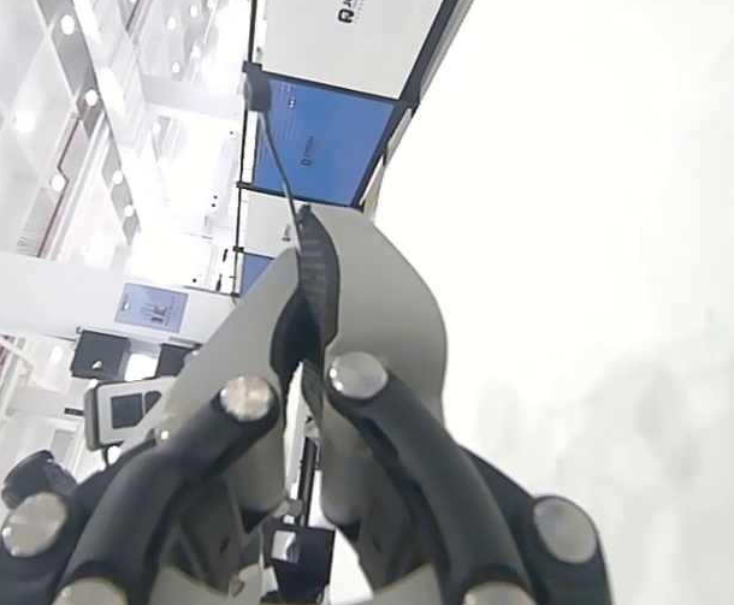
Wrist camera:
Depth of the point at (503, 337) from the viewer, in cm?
I'd say 34.1 centimetres.
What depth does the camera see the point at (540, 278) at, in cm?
Somewhere near 30.9 centimetres.
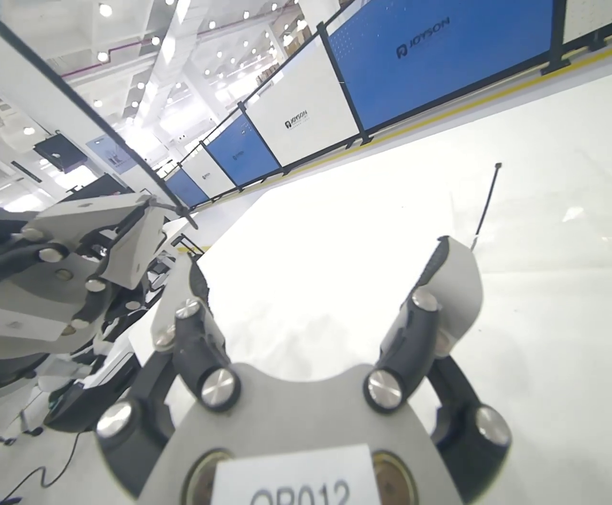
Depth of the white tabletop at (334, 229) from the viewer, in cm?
I'd say 35.9 centimetres.
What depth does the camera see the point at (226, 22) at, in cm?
Somewhere near 442.0 centimetres.
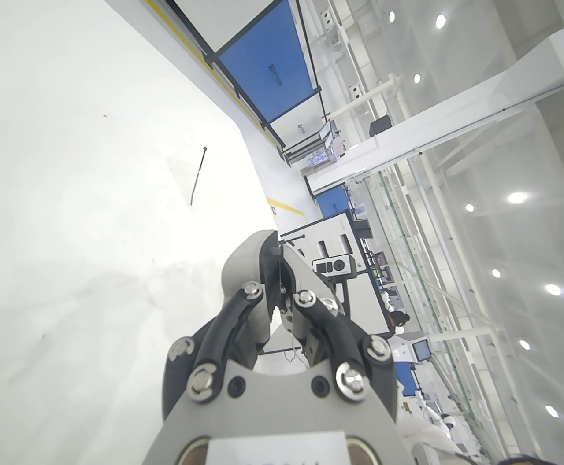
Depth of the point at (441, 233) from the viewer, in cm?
I'd say 384.8 centimetres.
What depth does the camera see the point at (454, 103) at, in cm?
Somewhere near 252.2 centimetres.
